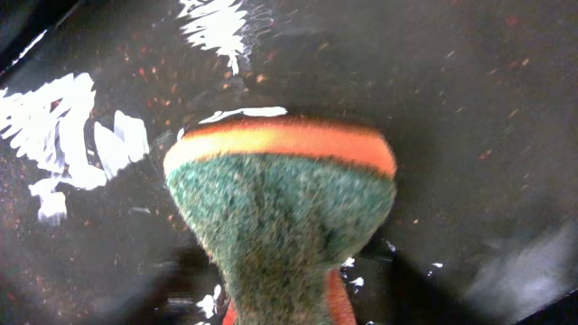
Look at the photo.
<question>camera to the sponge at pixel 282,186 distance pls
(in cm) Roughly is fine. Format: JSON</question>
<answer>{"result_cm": 7}</answer>
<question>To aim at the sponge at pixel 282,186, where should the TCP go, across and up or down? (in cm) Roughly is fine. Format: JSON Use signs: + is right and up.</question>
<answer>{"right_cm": 0, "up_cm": 4}</answer>
